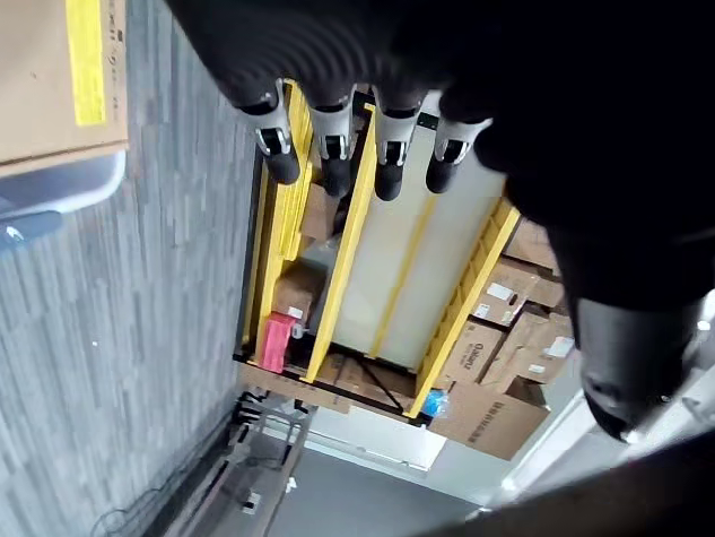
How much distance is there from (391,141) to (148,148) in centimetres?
102.2

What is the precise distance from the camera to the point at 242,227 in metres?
1.64

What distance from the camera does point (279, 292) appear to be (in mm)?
1862

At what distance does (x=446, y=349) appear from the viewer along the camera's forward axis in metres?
1.81

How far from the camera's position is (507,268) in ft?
5.18

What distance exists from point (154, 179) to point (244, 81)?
109.0 cm

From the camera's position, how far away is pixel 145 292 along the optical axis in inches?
44.51

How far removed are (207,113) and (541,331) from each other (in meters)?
1.69

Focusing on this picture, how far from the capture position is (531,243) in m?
1.58

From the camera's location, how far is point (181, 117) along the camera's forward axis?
3.459ft

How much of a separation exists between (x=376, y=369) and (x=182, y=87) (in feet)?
6.19

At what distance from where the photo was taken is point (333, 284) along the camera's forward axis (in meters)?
1.81

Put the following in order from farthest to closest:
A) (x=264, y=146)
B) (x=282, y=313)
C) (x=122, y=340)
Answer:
(x=282, y=313) → (x=122, y=340) → (x=264, y=146)

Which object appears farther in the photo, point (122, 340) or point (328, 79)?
point (122, 340)

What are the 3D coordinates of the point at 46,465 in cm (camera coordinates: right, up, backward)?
(-85.5, -54.2, -94.4)

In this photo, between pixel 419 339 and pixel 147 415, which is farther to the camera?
pixel 419 339

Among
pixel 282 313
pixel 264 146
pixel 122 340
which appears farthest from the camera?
pixel 282 313

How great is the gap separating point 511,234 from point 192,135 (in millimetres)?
1313

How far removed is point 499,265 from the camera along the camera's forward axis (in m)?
1.59

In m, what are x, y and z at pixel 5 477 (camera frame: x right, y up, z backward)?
(-0.856, -0.508, -0.823)

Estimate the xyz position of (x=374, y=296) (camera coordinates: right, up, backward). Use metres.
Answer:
(0.106, -0.178, -2.180)

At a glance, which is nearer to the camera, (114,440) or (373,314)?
(114,440)

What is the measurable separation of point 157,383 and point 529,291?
1635mm
